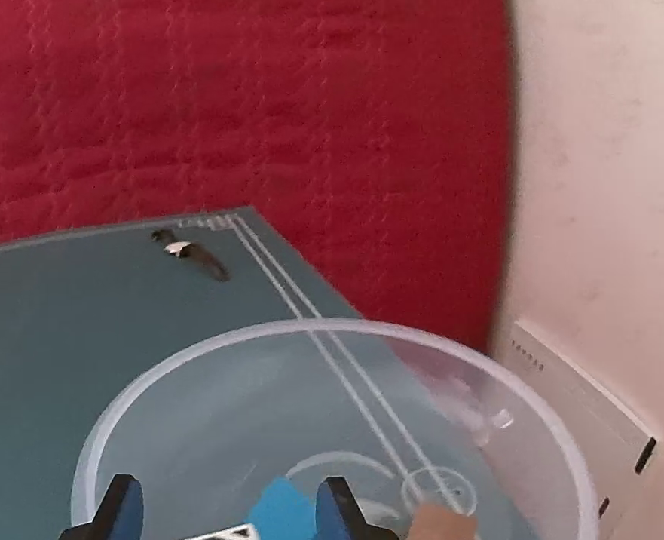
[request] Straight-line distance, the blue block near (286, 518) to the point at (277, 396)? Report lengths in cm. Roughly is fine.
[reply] 11
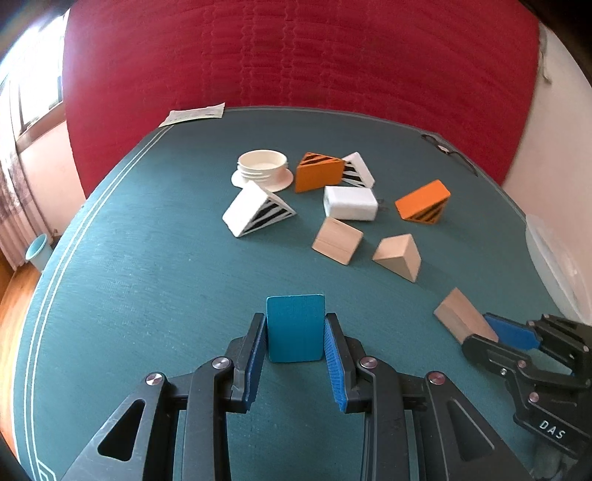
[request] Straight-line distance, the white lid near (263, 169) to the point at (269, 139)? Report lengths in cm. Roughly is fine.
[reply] 15
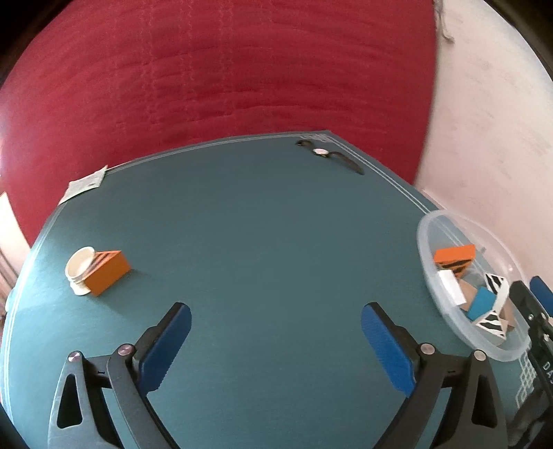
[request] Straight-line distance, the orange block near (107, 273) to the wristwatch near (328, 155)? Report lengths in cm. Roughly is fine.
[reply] 42
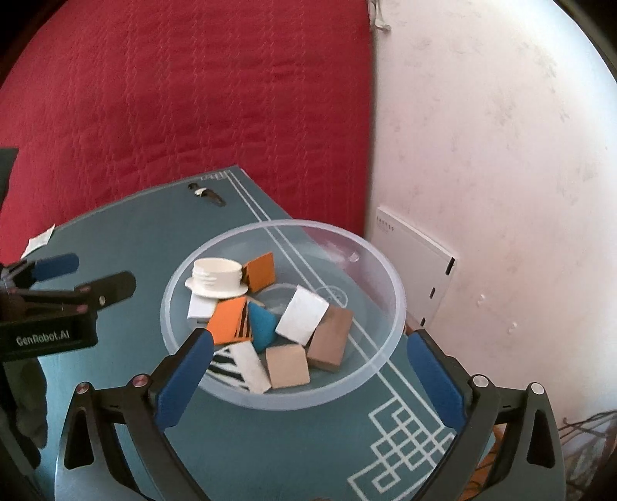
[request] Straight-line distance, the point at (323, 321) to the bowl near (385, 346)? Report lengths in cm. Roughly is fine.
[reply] 6
